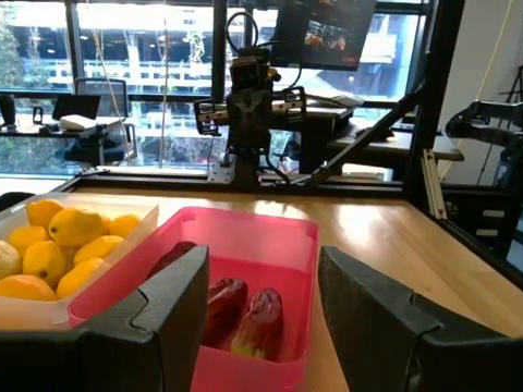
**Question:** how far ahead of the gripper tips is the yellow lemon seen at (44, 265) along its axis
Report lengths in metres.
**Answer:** 0.240

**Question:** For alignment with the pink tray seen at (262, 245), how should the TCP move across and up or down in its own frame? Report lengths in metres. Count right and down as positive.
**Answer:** [0.024, 0.162]

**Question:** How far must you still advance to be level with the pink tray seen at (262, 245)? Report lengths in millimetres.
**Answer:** 324

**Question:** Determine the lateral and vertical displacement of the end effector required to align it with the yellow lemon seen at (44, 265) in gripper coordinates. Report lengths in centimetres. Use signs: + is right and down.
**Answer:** [-22.1, 14.4]

